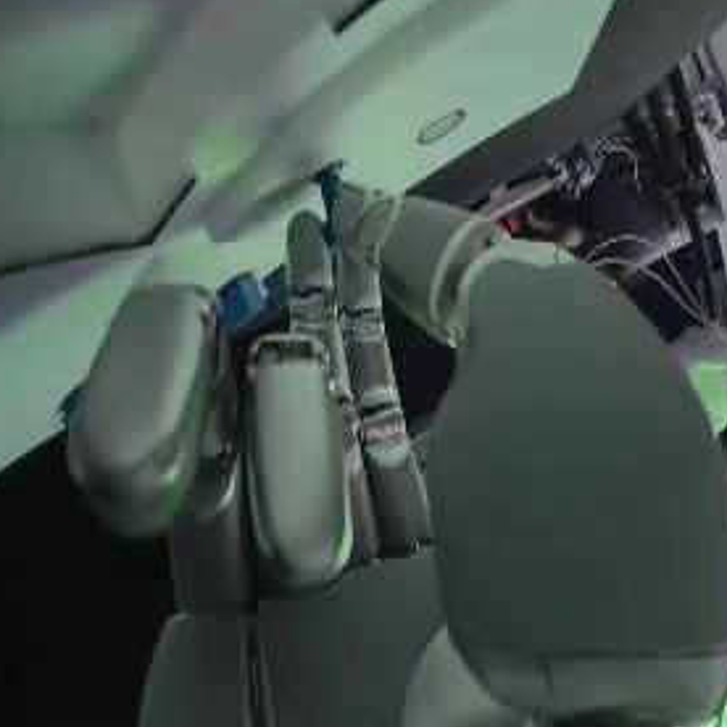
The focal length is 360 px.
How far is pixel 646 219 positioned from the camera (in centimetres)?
107.8

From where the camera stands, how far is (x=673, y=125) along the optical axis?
37.5cm

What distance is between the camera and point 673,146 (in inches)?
14.60

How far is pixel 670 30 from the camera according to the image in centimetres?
12.6

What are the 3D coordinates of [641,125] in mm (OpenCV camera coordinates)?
(470, -340, 432)

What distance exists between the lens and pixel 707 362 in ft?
1.065

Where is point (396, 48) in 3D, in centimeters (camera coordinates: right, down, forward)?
(0.6, -6.4, 7.6)

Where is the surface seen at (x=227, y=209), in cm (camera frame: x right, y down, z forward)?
(-4.4, -3.8, 10.7)

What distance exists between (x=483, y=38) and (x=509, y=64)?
0.117 feet

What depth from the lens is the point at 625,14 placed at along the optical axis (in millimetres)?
101

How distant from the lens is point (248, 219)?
4.90 inches

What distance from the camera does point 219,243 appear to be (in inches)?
5.12

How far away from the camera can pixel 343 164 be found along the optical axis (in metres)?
0.131
